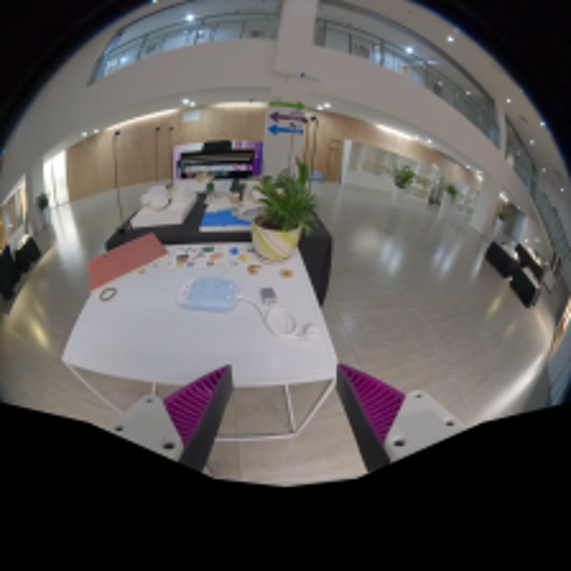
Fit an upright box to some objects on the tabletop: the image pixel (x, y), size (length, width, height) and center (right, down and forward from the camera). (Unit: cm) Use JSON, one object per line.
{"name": "light blue power strip", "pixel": [212, 294], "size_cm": [17.4, 9.9, 3.5], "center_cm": [-23.2, 3.4, 63.3]}

